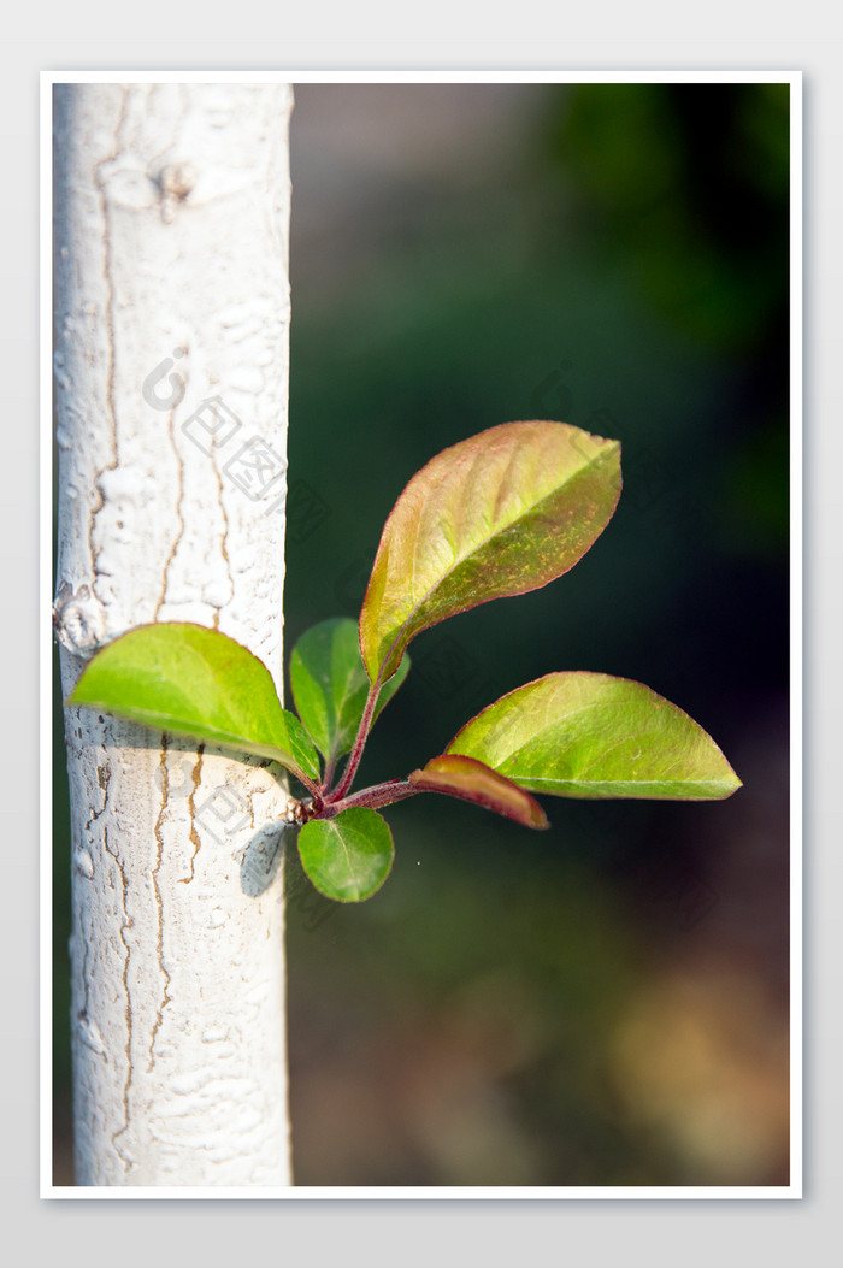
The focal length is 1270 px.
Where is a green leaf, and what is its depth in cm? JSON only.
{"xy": [596, 742], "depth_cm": 24.4}
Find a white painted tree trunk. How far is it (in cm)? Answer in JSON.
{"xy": [161, 564], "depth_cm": 23.0}
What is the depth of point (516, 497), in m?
0.244
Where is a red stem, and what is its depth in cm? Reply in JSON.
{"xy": [358, 744], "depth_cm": 24.6}
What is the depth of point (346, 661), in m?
0.290
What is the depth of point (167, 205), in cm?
22.1
